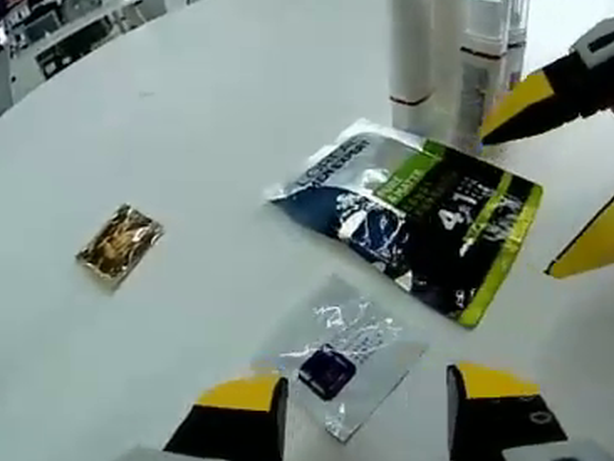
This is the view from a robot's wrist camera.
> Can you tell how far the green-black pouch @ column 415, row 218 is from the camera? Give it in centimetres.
20.8
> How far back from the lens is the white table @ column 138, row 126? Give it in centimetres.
36.7
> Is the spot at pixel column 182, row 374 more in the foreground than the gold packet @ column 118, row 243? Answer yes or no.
Yes
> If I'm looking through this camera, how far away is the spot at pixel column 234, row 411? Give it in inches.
3.4
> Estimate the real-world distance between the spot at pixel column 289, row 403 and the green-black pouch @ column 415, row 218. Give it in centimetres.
12.8
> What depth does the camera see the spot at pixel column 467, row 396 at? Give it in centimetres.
8.4
